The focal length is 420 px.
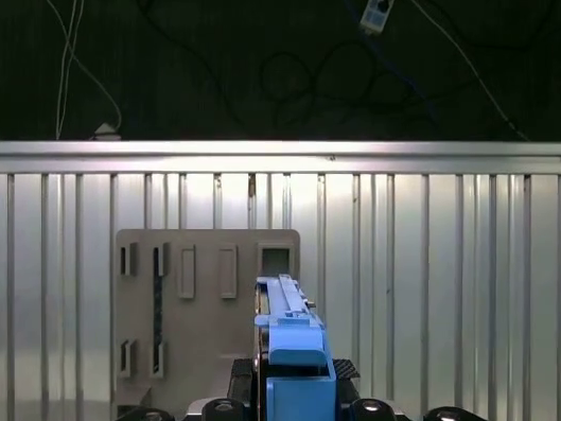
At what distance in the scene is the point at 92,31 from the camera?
1294 millimetres

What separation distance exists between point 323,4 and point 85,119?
82.5cm

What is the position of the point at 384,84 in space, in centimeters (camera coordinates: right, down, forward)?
(32.2, -39.2, 132.5)

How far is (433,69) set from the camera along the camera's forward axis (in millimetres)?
1334

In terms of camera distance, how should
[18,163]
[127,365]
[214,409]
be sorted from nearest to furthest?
[214,409] → [127,365] → [18,163]

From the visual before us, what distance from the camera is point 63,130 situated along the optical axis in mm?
1278

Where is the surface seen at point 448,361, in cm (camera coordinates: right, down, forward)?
(19.4, 17.5, 49.1)

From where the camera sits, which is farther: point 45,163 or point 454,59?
point 454,59

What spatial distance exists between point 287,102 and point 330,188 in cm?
87.6

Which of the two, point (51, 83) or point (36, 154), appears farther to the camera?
point (51, 83)

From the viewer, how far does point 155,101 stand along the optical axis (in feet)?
4.24

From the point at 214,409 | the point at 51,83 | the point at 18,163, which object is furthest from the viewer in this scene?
the point at 51,83

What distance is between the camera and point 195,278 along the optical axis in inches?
18.44

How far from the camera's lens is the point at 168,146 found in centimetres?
48.1

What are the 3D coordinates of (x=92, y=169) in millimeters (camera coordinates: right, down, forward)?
(-216, -48, 475)

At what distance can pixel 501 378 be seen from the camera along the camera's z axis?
493 millimetres

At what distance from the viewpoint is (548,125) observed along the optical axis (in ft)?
4.40

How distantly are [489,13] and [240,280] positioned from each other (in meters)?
1.32

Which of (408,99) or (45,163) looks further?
(408,99)

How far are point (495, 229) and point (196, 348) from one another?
0.37 meters

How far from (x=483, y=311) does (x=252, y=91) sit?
99.7 centimetres

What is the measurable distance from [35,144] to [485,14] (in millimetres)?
1384

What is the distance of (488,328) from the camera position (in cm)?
49.3
